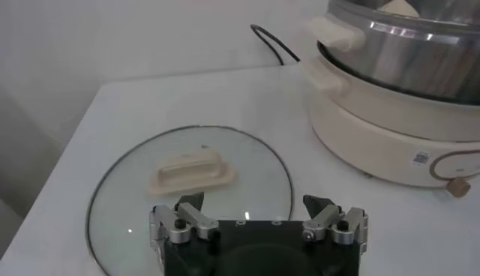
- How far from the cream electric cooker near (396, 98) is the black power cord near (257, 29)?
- 344 mm
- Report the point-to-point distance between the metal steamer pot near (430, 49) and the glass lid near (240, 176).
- 276 mm
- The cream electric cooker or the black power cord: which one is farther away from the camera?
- the black power cord
